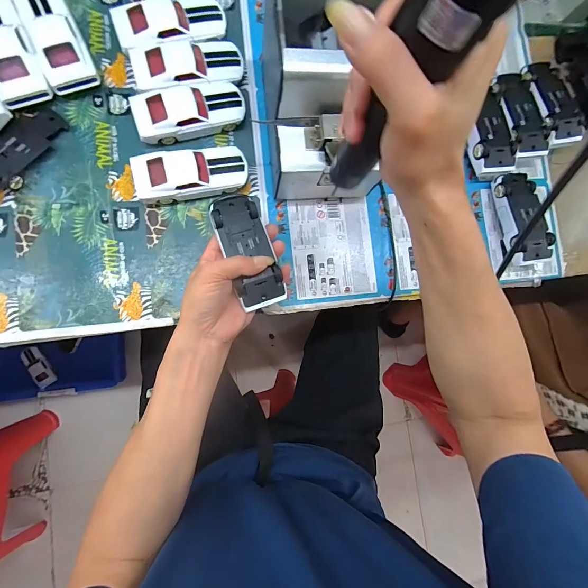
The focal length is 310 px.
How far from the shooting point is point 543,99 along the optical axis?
0.44 m

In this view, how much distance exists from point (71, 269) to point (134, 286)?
0.07m

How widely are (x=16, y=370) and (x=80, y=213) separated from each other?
91.5cm

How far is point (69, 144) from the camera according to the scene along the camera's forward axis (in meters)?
0.37

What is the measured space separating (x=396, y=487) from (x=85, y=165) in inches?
54.00

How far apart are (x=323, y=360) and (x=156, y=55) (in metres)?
0.53

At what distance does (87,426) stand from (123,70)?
1.10 metres

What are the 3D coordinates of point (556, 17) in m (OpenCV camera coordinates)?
(0.418, -0.442, 0.497)

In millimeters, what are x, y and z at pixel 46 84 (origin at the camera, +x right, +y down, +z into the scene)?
(-280, -237, 352)

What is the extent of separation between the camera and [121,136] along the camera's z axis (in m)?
0.38

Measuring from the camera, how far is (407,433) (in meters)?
1.18

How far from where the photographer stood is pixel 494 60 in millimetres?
166

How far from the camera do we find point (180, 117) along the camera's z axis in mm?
361

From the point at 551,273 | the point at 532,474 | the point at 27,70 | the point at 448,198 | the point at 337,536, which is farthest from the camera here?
the point at 551,273

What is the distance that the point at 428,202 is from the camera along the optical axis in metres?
0.21

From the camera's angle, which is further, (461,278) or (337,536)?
(337,536)

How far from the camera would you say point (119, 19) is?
1.198ft

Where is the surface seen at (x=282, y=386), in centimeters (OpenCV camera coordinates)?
(-3.6, 28.3, 95.3)

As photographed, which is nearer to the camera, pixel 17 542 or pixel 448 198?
pixel 448 198

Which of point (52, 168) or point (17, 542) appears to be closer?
point (52, 168)

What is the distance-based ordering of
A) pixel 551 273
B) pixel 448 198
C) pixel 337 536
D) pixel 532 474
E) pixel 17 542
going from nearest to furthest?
pixel 448 198, pixel 532 474, pixel 337 536, pixel 551 273, pixel 17 542

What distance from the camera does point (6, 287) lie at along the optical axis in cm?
34.9

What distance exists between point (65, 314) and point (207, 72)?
1.094ft
